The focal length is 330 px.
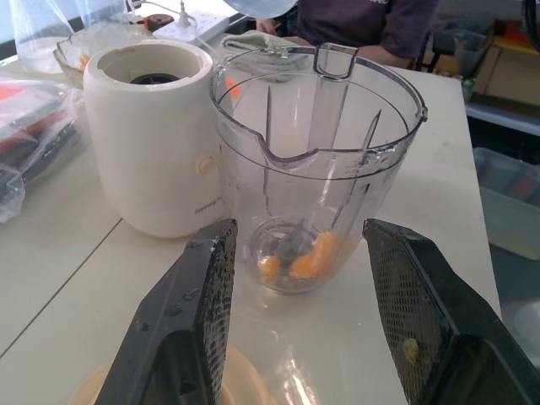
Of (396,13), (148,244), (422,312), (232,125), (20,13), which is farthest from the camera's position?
(396,13)

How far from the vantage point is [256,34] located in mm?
622

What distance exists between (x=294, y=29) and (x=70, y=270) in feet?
3.333

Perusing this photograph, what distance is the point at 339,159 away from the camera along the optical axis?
15.8cm

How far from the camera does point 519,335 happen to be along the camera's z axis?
1.240 ft

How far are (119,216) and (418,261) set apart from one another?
0.337 meters

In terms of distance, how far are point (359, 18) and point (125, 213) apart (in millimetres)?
855

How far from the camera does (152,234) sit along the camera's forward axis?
32.3 centimetres

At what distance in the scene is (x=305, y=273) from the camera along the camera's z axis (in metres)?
0.266

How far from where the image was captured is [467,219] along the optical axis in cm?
38.9

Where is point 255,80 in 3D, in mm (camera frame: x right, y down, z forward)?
(-10, -91, 247)

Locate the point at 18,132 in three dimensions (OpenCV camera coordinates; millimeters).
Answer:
(-264, -75, 350)

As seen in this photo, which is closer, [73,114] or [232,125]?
[232,125]

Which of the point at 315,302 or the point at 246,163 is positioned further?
the point at 315,302

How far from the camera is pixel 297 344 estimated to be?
0.274m

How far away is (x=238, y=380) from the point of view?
0.765ft

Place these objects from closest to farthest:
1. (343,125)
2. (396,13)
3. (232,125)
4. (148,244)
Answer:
(232,125)
(343,125)
(148,244)
(396,13)

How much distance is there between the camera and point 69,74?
0.495 meters

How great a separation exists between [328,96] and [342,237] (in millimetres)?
110

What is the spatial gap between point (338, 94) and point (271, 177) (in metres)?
0.118

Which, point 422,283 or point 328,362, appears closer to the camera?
point 422,283

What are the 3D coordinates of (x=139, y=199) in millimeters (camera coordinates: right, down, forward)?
(-114, -3, 295)

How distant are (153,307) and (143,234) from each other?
292mm
